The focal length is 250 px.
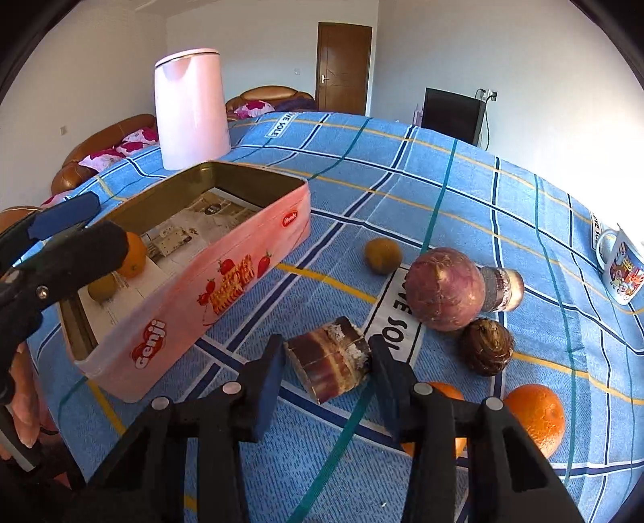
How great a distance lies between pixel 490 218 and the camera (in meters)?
0.256

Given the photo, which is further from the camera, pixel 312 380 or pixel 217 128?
pixel 217 128

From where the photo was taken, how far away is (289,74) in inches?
115.56

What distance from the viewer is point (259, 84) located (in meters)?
2.968

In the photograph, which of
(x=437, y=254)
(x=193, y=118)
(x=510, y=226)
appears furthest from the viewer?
(x=193, y=118)

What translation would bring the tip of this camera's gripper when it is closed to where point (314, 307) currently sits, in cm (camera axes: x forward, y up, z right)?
(2.3, 1.8, -0.8)

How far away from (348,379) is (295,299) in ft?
0.233

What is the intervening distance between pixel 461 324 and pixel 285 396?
10.3 centimetres

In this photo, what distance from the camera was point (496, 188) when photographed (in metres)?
0.284

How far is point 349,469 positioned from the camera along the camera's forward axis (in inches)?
3.43

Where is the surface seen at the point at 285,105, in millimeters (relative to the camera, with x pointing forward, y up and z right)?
(2817, 2403, -556)

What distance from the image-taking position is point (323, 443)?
9.6cm

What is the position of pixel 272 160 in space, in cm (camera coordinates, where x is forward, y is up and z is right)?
(34.2, 17.8, -8.0)

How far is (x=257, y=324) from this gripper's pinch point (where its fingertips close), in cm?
4.4

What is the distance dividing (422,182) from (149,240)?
338mm

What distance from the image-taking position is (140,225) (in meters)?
0.194

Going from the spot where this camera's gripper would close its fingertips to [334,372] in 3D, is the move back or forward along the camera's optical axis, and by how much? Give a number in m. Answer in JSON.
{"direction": "back", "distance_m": 0.034}

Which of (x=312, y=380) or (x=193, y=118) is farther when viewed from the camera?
(x=193, y=118)

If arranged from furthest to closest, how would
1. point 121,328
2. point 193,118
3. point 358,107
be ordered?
1. point 358,107
2. point 193,118
3. point 121,328

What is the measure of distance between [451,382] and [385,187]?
24.1cm

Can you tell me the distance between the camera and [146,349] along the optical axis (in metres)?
0.097

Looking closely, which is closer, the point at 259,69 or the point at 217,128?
the point at 217,128

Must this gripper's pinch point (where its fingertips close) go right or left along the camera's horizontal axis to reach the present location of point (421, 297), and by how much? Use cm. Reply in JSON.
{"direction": "right", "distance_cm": 5.2}

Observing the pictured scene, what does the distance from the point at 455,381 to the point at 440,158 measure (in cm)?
32.5

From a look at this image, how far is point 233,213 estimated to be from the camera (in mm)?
228

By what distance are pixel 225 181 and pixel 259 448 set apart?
0.247 metres

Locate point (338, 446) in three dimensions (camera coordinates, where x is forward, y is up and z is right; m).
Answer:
(0.095, -0.078, 0.006)
